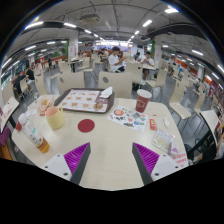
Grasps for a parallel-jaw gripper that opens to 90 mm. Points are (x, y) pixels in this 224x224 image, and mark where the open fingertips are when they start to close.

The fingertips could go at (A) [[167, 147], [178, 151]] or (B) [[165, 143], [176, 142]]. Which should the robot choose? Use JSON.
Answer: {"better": "A", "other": "slips"}

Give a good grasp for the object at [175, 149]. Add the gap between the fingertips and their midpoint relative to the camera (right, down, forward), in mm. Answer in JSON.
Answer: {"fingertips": [[168, 147], [179, 154]], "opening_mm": 86, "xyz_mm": [307, 193, 313]}

